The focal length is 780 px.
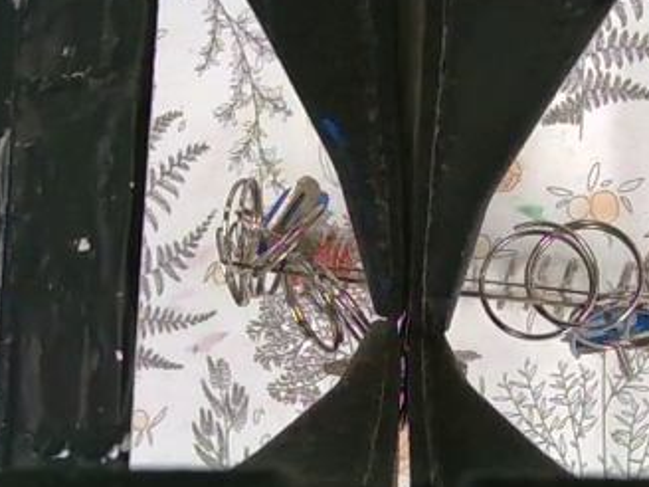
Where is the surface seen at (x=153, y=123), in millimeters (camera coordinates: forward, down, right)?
(352, -53, -74)

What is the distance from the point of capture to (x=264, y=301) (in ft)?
1.099

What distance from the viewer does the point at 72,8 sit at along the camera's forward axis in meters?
0.370

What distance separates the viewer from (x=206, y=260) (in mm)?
343

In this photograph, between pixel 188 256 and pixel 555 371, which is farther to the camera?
pixel 188 256

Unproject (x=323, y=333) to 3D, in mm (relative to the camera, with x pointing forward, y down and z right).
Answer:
(326, 37, 0)

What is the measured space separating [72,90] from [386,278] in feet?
0.938

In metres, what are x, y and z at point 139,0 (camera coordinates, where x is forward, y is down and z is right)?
(0.360, -0.109, -0.082)

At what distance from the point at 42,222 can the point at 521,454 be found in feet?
1.069

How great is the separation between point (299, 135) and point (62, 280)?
0.129 meters

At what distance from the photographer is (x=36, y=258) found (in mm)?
370

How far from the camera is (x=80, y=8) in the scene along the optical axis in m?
0.369

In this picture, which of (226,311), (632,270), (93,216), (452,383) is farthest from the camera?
(93,216)

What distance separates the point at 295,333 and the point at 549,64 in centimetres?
25.9

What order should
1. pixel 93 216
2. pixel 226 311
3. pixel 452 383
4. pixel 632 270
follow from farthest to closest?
pixel 93 216 → pixel 226 311 → pixel 632 270 → pixel 452 383

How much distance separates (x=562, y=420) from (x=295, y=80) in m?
0.241

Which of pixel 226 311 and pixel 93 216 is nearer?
pixel 226 311

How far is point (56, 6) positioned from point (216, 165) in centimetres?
11.2

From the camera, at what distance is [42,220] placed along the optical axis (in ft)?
1.214

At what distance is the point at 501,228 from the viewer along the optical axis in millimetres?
305

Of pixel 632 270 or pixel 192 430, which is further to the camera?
pixel 192 430

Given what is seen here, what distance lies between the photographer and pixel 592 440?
0.955 ft

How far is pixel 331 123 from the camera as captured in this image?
0.316 feet
